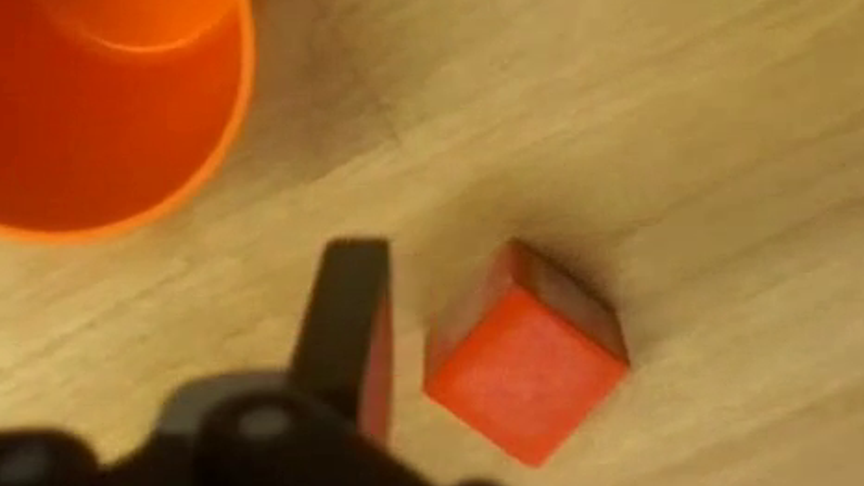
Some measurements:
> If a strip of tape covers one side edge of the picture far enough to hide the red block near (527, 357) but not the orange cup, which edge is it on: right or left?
Right.
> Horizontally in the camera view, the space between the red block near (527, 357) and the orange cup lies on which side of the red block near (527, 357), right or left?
Left.
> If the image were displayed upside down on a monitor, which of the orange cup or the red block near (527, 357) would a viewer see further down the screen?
The orange cup.
